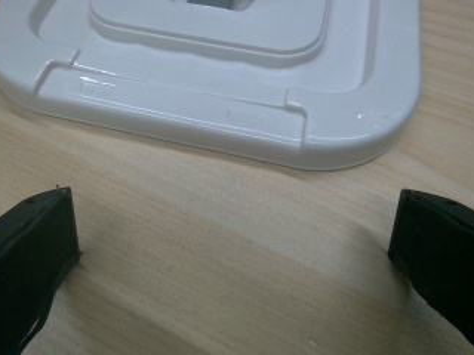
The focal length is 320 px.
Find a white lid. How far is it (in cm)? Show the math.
Position in the image: (209, 82)
Edges: (2, 85), (419, 85)
Apparent size = 419 - 2 = 417 px
Physical size ≈ 15.0 cm
Distance from the camera = focal length * physical size / apparent size = 320 * 15.0 / 417 = 11.5 cm
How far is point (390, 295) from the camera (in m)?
0.091
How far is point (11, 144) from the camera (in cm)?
11.6
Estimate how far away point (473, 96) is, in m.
0.125
